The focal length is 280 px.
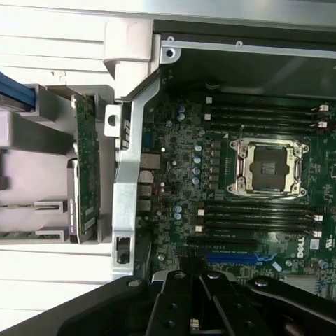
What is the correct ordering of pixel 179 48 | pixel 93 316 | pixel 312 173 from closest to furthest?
pixel 93 316 < pixel 179 48 < pixel 312 173

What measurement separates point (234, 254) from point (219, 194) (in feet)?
0.264

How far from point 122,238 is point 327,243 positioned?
28.6 cm

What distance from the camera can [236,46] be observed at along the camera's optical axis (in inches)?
7.83

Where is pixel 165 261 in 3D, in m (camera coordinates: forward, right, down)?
(0.350, -0.003, 0.120)

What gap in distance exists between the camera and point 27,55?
0.369 metres

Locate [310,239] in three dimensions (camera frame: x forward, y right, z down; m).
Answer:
(0.349, 0.185, 0.093)

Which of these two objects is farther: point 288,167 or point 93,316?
point 288,167

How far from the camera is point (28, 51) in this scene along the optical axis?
0.369 m

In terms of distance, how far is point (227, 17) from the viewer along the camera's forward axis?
1.196 feet

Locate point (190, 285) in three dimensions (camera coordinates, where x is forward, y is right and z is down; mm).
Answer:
(100, 8, 43)

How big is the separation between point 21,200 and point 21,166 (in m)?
0.044

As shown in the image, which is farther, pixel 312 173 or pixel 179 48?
pixel 312 173

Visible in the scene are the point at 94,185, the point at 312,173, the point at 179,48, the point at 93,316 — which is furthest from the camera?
the point at 312,173

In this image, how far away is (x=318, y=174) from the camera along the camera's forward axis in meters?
0.348

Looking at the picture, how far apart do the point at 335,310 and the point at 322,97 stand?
0.324 metres

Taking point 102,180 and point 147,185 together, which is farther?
point 102,180

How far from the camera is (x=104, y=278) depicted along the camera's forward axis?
364 millimetres

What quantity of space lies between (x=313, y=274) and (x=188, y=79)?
29.2 centimetres

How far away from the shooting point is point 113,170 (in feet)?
1.192

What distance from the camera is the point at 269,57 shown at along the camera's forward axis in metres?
0.208

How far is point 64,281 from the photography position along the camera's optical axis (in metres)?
0.366

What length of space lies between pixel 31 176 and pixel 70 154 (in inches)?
2.27
